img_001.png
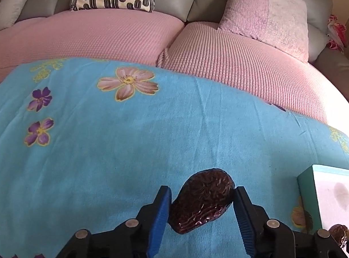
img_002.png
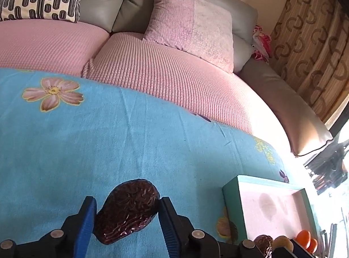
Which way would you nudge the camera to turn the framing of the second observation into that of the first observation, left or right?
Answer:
left
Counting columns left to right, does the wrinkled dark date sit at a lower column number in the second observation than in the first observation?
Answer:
yes
